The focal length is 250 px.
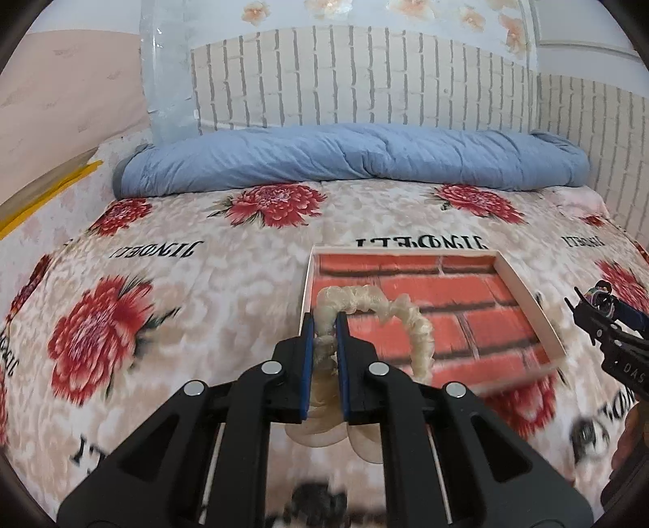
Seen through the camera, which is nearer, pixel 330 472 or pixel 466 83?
pixel 330 472

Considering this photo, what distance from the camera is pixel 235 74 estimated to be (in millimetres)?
848

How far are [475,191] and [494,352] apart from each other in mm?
617

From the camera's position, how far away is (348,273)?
1.242 feet

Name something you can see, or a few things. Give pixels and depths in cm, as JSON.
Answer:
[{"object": "cream ruffled scrunchie", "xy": [406, 317], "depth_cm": 11.9}, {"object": "flowered bedspread", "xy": [203, 284], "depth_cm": 36.4}, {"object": "rolled blue quilt", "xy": [349, 156], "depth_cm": 69.2}, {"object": "shallow white-walled tray", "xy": [523, 292], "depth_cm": 29.0}]

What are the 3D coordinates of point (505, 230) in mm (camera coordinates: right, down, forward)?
(412, -63, 461)

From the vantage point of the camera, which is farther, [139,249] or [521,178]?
[521,178]

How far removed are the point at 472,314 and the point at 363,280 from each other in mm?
169

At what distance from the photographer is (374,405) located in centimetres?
6.4

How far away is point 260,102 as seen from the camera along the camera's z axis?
940mm

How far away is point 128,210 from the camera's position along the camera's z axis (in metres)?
0.66

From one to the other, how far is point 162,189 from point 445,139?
1007mm

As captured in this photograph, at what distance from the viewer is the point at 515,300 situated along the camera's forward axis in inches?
12.13

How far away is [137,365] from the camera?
0.23 metres

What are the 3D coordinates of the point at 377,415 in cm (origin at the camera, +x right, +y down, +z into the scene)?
(1.6, 4.7, 6.3)

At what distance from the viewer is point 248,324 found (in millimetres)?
299

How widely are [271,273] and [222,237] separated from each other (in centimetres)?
17.6

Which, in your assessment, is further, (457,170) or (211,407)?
(457,170)
